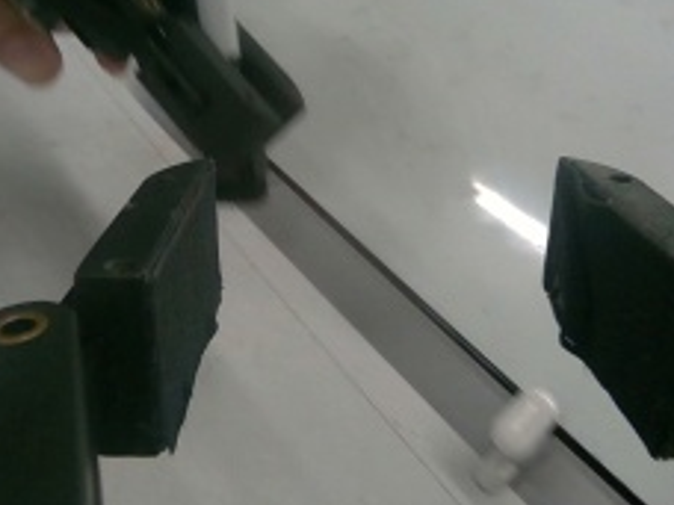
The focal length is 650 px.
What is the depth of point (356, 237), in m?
0.25
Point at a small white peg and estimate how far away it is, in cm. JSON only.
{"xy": [521, 429], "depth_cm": 19.4}
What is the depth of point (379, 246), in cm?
24.6
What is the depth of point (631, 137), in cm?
22.2
